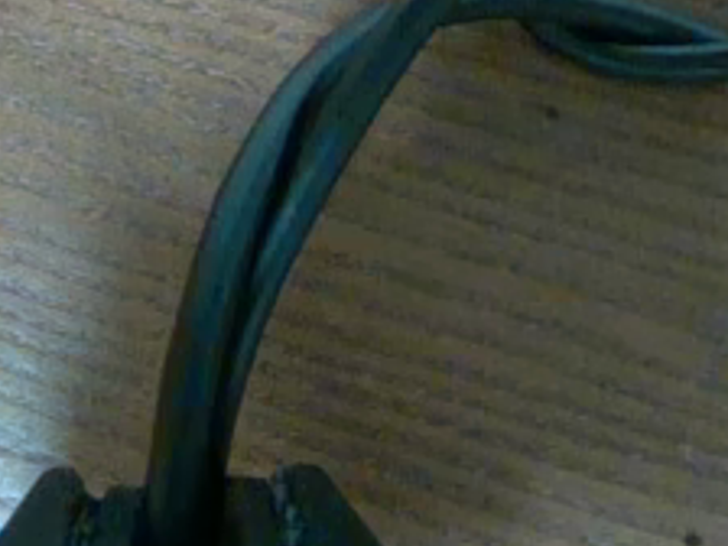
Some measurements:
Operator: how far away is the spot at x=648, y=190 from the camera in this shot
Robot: 5.2 inches
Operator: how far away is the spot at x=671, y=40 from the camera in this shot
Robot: 5.0 inches
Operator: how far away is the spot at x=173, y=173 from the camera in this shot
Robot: 4.9 inches
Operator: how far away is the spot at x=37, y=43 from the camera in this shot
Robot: 4.9 inches
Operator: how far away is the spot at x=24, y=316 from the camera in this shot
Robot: 4.9 inches
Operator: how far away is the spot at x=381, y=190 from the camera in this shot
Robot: 5.0 inches
